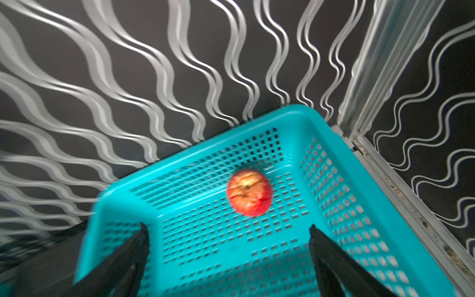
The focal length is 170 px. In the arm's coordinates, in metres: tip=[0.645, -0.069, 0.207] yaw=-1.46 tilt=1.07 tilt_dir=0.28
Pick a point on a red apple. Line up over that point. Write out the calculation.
Red apple: pixel (249, 189)
Going straight down, the gripper lands at: (268, 254)
Offset right in the picture ≈ -0.011 m
Offset up in the picture ≈ 0.073 m
Picture right, in the arm's axes = (cos(yaw), sin(yaw)) = (cos(-1.46), sin(-1.46)) = (0.111, -0.994)
Picture up, in the arm's axes = (-sin(yaw), cos(yaw)) = (0.994, 0.111)
Move = offset right × picture right + offset up × picture up = -0.011 × (0.111, -0.994) + 0.073 × (0.994, 0.111) = (0.071, 0.019) m
Target = tip + move = (0.645, -0.069) + (0.071, 0.019) = (0.716, -0.050) m
Length of the move = √(0.071² + 0.019²) = 0.073 m
Lined up before the move (within 0.02 m)? 0.073 ≥ 0.02, so no
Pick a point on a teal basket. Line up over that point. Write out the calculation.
Teal basket: pixel (220, 253)
Going straight down, the gripper lands at: (268, 254)
Offset right in the picture ≈ -0.075 m
Offset up in the picture ≈ 0.002 m
Picture right, in the arm's axes = (cos(yaw), sin(yaw)) = (cos(-1.46), sin(-1.46)) = (0.111, -0.994)
Picture up, in the arm's axes = (-sin(yaw), cos(yaw)) = (0.994, 0.111)
Move = offset right × picture right + offset up × picture up = -0.075 × (0.111, -0.994) + 0.002 × (0.994, 0.111) = (-0.006, 0.075) m
Target = tip + move = (0.645, -0.069) + (-0.006, 0.075) = (0.639, 0.006) m
Length of the move = √((-0.006)² + 0.075²) = 0.075 m
Lined up before the move (within 0.02 m)? 0.075 ≥ 0.02, so no
